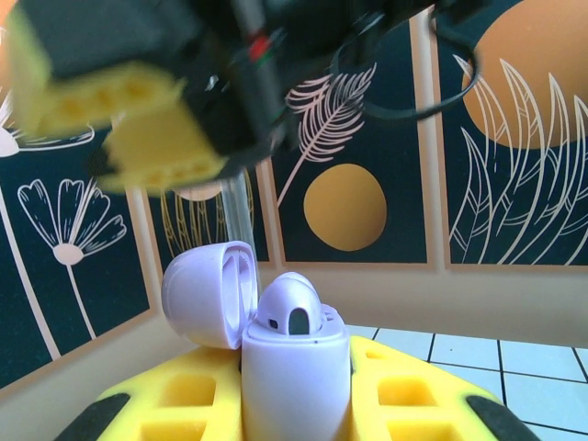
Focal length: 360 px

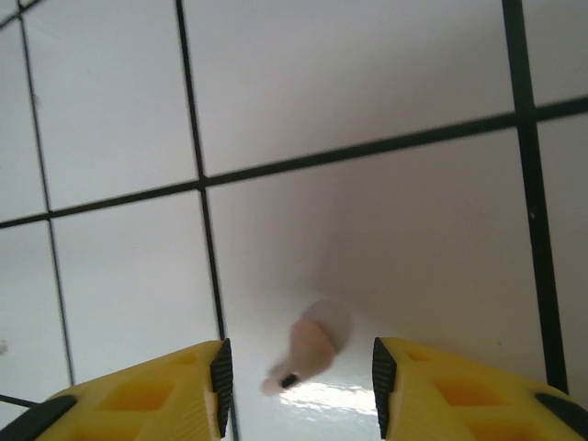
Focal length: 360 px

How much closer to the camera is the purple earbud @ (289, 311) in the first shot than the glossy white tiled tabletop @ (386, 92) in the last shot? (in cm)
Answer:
3 cm
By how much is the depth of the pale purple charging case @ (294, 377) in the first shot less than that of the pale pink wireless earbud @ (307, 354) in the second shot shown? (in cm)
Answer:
6 cm
